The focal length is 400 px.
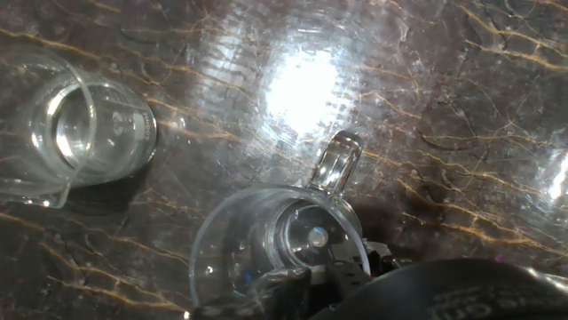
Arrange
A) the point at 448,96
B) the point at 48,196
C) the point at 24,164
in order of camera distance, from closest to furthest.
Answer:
the point at 48,196
the point at 24,164
the point at 448,96

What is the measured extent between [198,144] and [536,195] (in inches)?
10.94

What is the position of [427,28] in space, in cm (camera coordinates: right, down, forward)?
(11.0, -10.8, 32.4)

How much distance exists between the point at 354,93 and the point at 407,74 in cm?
4.5

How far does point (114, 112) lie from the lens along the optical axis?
0.25 metres

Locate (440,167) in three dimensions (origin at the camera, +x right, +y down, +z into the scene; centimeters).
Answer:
(12.3, 0.4, 32.8)

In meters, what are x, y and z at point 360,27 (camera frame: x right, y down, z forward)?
(0.057, -0.109, 0.325)

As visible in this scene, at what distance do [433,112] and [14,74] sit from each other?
13.43 inches

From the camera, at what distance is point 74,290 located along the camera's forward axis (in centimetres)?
33.4

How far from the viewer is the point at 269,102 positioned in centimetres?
32.7

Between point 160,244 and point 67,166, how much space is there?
9.3 cm

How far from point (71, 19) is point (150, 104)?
0.09 meters

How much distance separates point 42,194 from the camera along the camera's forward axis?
233 millimetres

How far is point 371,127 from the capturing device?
0.33 meters

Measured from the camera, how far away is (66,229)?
332mm

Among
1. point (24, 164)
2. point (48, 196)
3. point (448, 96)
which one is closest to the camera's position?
point (48, 196)

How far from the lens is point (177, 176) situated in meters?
0.33

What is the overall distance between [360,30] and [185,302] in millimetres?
264

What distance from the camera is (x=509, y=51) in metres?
0.32

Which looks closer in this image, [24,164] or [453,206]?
[24,164]

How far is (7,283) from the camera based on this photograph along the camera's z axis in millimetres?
334

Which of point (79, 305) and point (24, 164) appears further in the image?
point (79, 305)

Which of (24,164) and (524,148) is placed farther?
(524,148)
